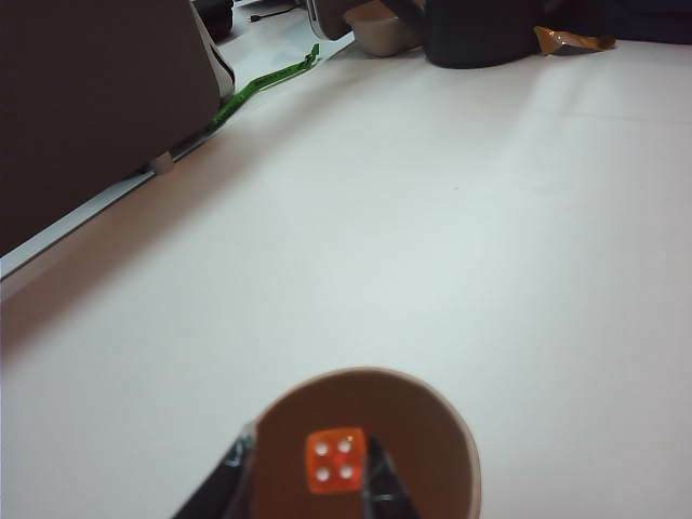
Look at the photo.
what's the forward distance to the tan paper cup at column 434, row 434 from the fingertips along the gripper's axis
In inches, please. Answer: 1.8
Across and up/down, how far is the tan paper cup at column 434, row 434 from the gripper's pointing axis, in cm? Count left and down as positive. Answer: [-3.4, 4.5]
